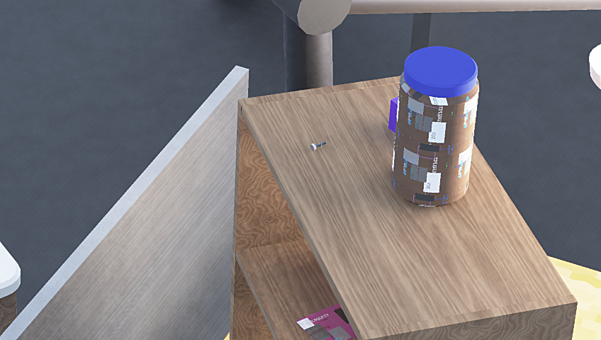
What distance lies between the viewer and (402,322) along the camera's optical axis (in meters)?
2.113

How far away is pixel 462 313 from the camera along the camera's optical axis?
6.982ft

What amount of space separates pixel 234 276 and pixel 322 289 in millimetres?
120

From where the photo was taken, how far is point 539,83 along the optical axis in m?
4.855

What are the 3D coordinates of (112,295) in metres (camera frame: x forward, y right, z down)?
(2.974, -0.245, 0.163)

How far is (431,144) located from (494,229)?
0.351 feet

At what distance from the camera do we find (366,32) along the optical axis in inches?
196.23

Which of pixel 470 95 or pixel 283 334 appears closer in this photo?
pixel 470 95

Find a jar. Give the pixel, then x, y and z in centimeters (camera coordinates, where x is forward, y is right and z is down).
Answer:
(435, 126), at (219.3, 13.0, -4.2)

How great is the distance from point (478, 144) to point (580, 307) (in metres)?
1.613

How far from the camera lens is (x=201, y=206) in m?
3.193

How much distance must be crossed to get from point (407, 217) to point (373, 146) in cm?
12.1

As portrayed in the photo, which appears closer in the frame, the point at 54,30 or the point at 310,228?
the point at 310,228

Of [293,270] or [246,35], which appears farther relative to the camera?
[246,35]

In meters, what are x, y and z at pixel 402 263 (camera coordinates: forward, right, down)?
(2.184, 0.097, 0.089)

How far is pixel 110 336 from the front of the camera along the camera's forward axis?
9.868 ft

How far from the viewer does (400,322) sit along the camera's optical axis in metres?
2.113

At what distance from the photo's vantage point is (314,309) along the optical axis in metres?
2.422
